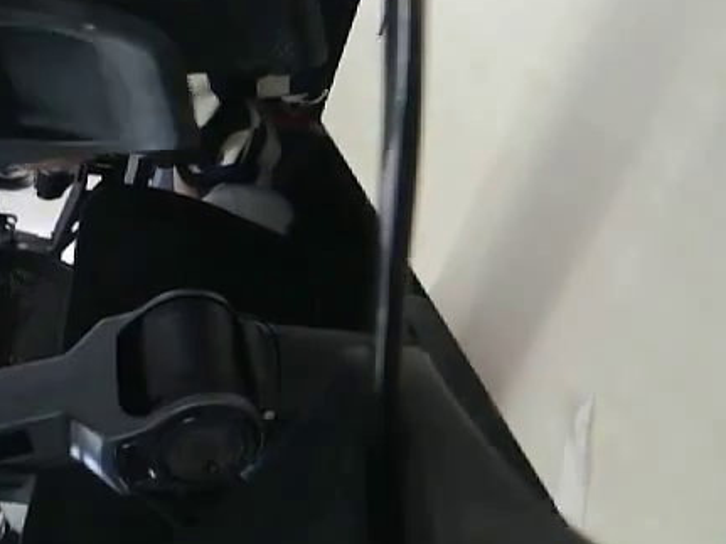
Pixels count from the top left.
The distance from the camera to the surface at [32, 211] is 258.0 centimeters.
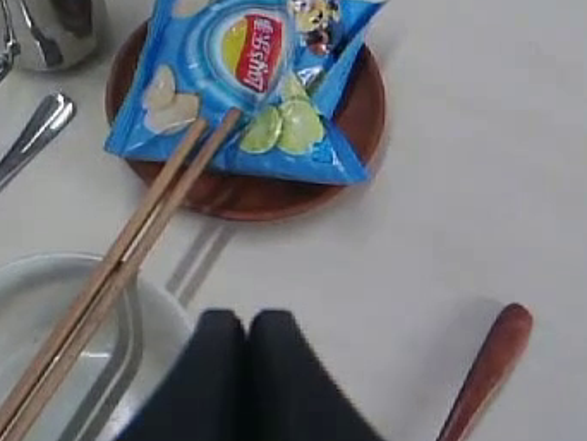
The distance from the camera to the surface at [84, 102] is 46.2 centimeters.
